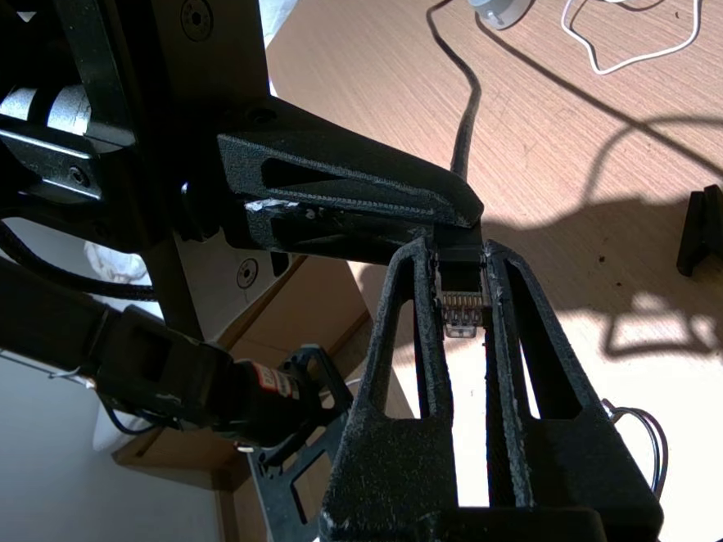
[request] Checking: how far is pixel (x=677, y=182) from pixel (x=241, y=135)? [m] Answer in JSON.
[reply] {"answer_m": 0.346}
[request] Range to pixel (x=111, y=168)? [m] Answer in JSON.
[reply] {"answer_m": 0.140}
[request] please estimate depth for pixel (x=254, y=222)
[m] Answer in JSON.
[reply] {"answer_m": 0.156}
